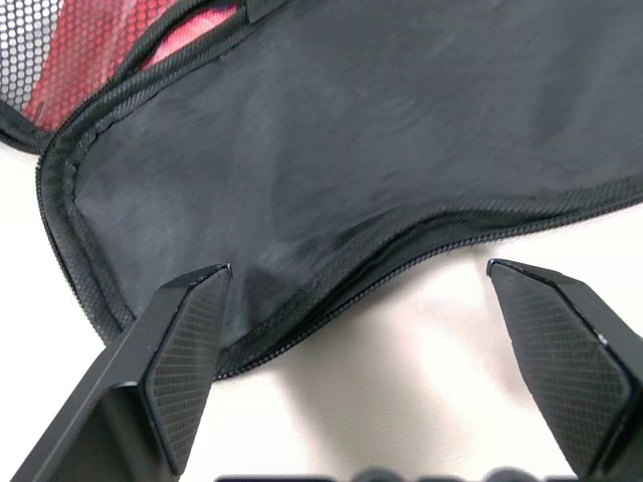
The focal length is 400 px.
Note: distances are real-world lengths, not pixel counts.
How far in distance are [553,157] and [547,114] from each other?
1.6cm

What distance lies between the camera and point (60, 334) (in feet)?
0.431

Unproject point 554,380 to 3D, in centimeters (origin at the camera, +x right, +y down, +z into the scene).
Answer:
(4.7, 2.7, 7.7)

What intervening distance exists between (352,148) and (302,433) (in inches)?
3.49

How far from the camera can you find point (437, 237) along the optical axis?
11.6cm

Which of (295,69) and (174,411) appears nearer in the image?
(174,411)

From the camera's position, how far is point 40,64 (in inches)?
7.36

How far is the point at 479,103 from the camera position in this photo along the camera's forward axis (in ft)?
0.429

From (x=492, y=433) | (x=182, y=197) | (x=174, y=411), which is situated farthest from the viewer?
(x=182, y=197)

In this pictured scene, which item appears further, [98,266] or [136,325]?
[98,266]

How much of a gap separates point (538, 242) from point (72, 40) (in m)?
0.213

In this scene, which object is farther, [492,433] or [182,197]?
[182,197]

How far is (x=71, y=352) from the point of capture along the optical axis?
0.128 meters

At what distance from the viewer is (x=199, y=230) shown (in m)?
0.133

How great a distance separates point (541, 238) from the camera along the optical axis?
0.114 metres

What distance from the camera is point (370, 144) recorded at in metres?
0.131

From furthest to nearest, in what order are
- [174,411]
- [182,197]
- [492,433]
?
[182,197] → [492,433] → [174,411]

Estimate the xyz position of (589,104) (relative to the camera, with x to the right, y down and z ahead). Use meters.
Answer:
(0.087, -0.043, 0.125)

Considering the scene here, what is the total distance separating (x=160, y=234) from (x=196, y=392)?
0.073m

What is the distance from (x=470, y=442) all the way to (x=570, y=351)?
1.75 inches

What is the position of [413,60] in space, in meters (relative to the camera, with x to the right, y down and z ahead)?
(0.035, -0.065, 0.143)

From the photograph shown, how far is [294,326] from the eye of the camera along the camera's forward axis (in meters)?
0.113

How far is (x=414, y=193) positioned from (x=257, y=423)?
8.1 centimetres
